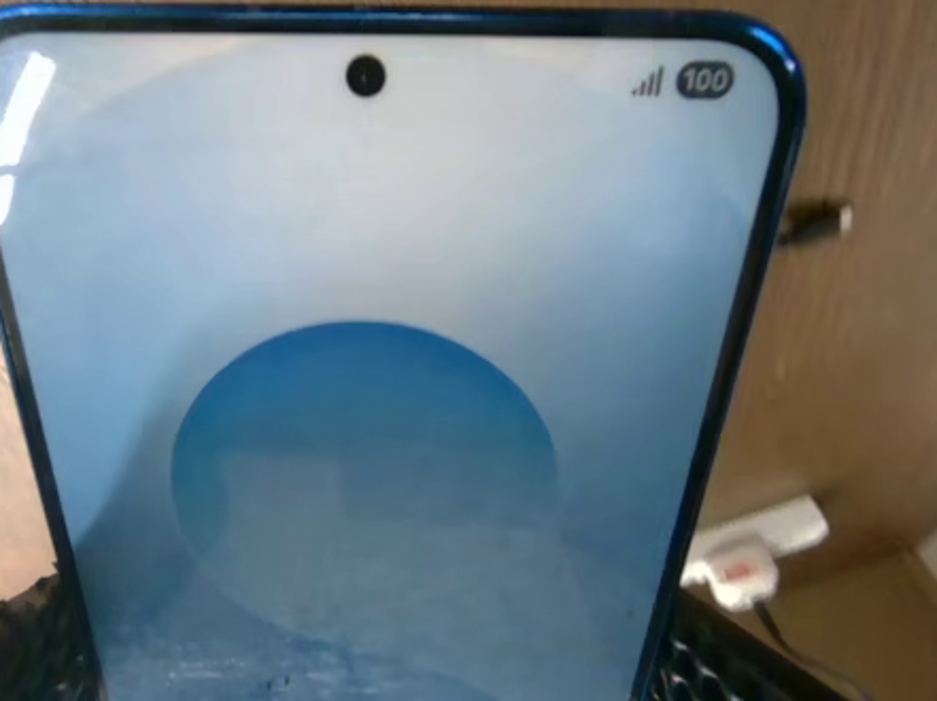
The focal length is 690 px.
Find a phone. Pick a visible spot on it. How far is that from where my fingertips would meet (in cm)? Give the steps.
Where the fingertips would meet: at (373, 619), depth ≈ 9.5 cm
Phone: at (377, 234), depth ≈ 6.8 cm
Ahead = object depth - fingertip depth = 6.8 - 9.5 = -2.7 cm
Right of the fingertips ≈ 0.1 cm
Down from the fingertips ≈ -4.8 cm
Straight-line distance = √(ahead² + right² + down²) = √((-2.7)² + 0.1² + (-4.8)²) = 5.5 cm
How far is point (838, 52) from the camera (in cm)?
20.9
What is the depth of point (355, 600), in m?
0.09
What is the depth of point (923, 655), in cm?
79.5
